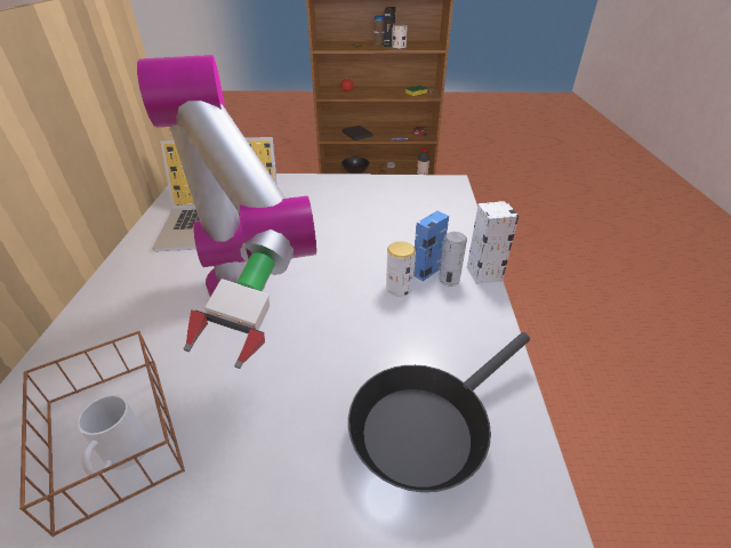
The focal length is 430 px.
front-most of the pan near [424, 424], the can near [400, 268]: pan
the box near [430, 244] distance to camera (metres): 1.023
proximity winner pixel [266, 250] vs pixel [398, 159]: pixel [266, 250]
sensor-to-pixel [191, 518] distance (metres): 0.648
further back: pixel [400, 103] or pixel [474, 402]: pixel [400, 103]
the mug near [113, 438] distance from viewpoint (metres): 0.661
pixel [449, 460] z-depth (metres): 0.714
